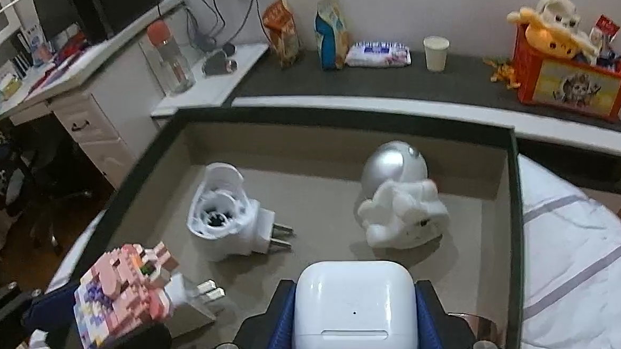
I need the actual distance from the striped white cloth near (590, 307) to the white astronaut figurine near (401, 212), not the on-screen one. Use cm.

14.6 cm or so.

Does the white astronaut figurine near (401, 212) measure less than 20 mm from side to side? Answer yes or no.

No

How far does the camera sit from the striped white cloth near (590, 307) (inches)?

I'd say 6.6 in.

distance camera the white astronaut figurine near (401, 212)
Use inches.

Approximately 7.2 in.

